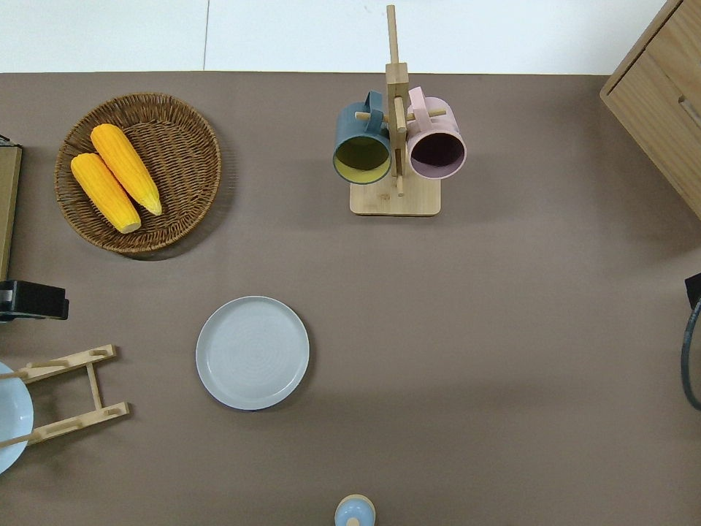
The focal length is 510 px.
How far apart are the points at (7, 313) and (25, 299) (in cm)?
3.7
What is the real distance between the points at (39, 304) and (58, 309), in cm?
2.2
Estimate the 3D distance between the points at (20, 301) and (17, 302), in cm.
0.3
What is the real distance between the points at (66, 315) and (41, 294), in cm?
7.3
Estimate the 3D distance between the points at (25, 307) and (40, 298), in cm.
1.7
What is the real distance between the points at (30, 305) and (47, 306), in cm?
2.8
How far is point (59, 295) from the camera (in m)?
0.470
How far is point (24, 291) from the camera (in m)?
0.432
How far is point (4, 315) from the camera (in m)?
0.448
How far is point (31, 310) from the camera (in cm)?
43.7
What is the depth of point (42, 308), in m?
0.448
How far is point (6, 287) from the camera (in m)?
0.418
